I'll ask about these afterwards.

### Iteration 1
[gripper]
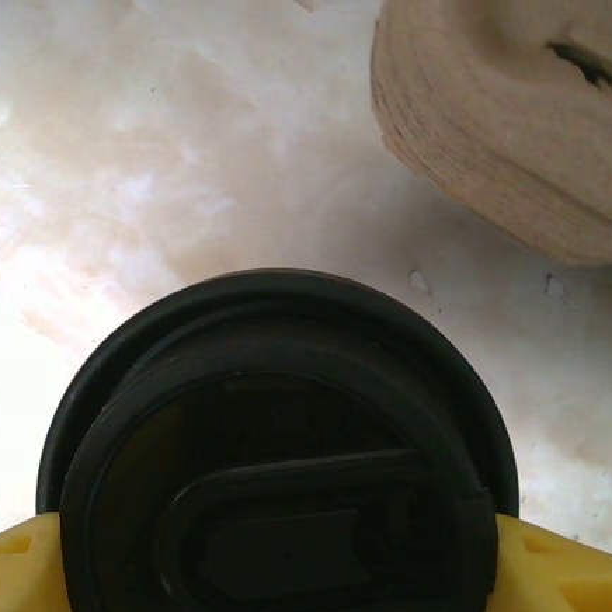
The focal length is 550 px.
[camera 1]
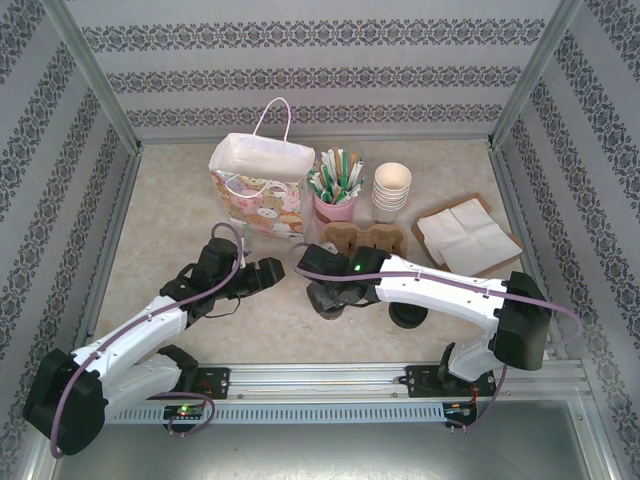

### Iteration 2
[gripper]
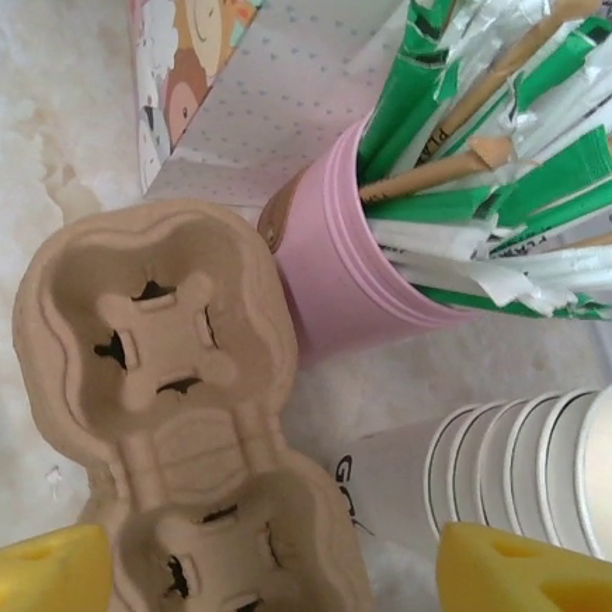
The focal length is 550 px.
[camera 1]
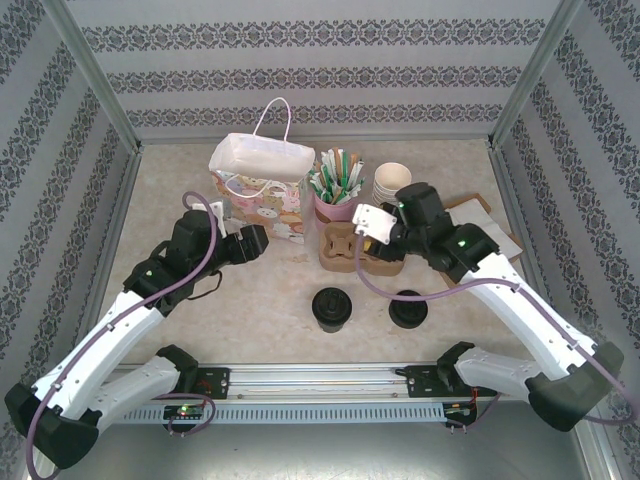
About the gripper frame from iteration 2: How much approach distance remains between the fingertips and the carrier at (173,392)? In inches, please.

about 6.0 inches

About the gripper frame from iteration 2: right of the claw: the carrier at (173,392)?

no

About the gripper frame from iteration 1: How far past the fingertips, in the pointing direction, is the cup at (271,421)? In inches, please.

about 0.2 inches

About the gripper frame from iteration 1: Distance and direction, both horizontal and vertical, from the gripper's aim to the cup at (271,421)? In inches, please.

left by 0.0 inches / up by 0.9 inches

